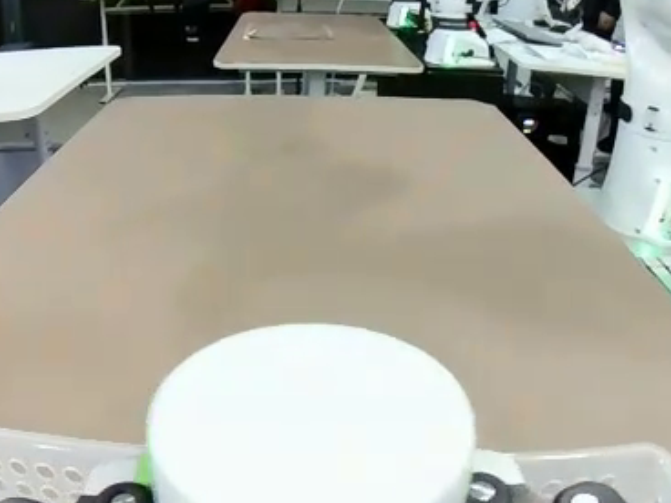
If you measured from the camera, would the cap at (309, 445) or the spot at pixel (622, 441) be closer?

The cap at (309, 445) is the nearer one.

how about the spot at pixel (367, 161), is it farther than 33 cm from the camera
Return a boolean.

True

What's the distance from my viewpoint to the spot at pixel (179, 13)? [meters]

Somewhere near 3.999 m.

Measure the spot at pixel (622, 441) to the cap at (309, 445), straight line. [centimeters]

Roughly 30.5 cm in a straight line.

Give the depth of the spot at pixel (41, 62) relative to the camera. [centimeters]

About 125.3 cm.

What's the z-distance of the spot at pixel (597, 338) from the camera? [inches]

It's roughly 16.9 in from the lens.

